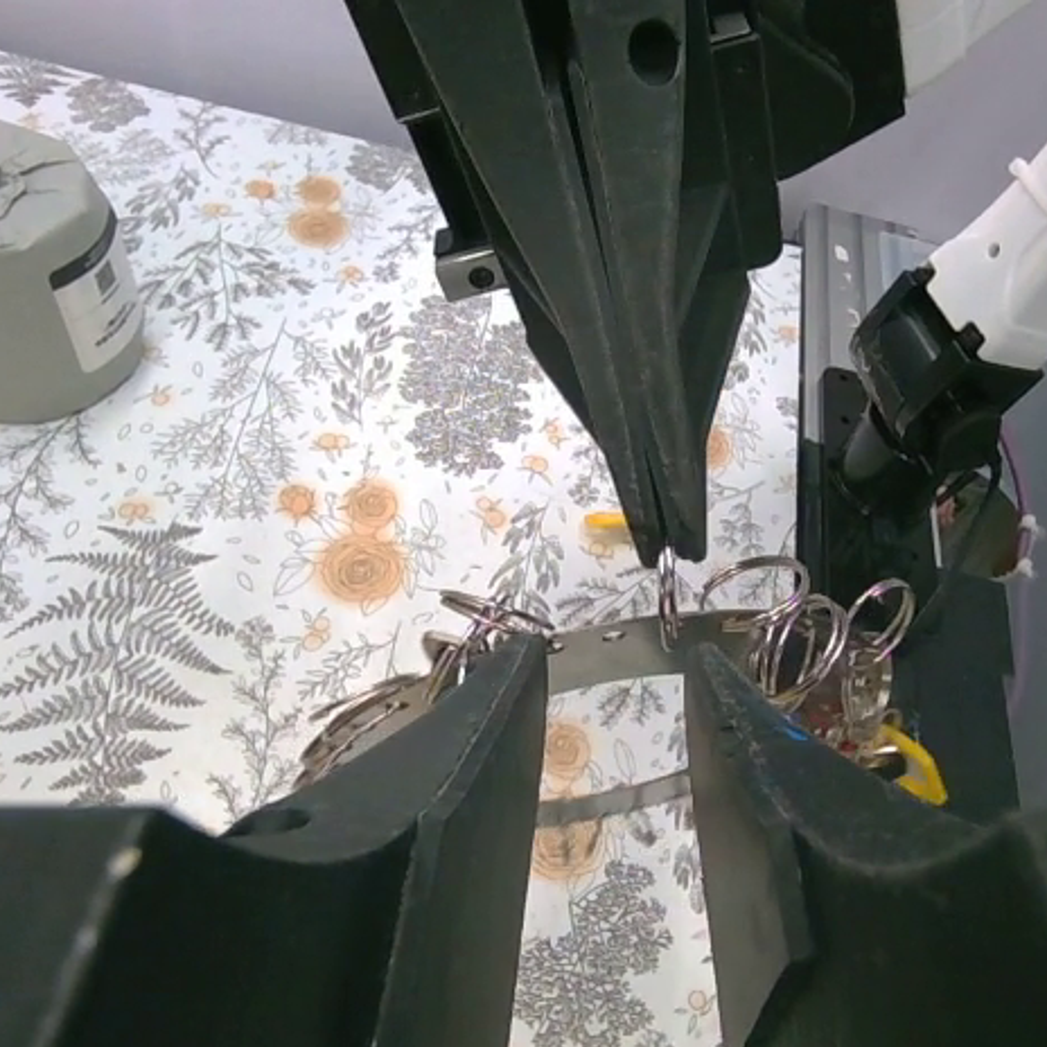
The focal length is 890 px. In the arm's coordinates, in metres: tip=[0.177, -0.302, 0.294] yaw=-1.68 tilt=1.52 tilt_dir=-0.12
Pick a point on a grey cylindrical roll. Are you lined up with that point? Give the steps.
Grey cylindrical roll: pixel (30, 303)
Spot straight below the gripper: (497, 982)
Gap right in the picture ~ -0.255 m
Gap up in the picture ~ 0.269 m
Picture right, in the arm's axes = (cos(yaw), sin(yaw)) = (cos(-1.68), sin(-1.68)) = (-0.109, -0.994)
Picture up, in the arm's axes = (-sin(yaw), cos(yaw)) = (0.994, -0.109)
Move = gap right * picture right + gap up * picture up = -0.255 * (-0.109, -0.994) + 0.269 * (0.994, -0.109) = (0.295, 0.224) m
New position = tip + move = (0.177, -0.302) + (0.295, 0.224) = (0.472, -0.078) m
Distance to move = sqrt(0.295**2 + 0.224**2) = 0.370 m
Lined up (within 0.02 m)? 0.370 >= 0.02, so no
